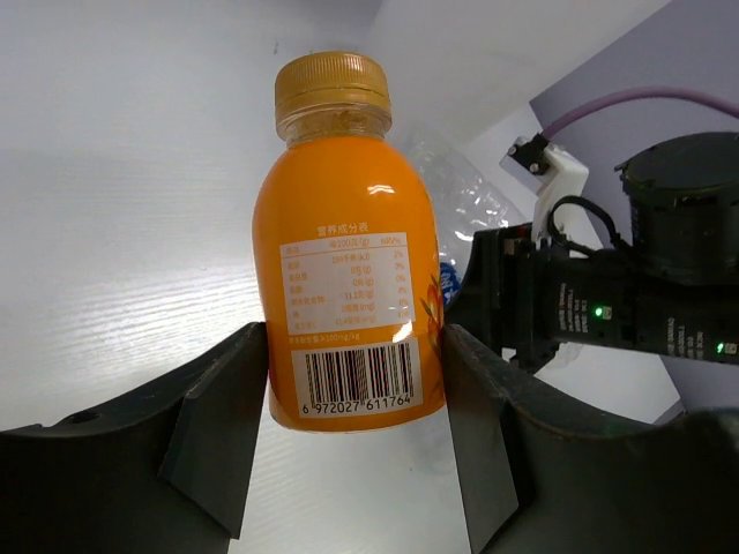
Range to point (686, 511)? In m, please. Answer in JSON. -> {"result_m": 0.029}
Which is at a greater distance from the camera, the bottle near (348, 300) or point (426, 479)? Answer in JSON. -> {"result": "bottle near (348, 300)"}
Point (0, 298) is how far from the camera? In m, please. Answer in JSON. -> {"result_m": 0.247}
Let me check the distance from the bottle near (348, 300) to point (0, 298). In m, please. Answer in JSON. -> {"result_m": 0.233}
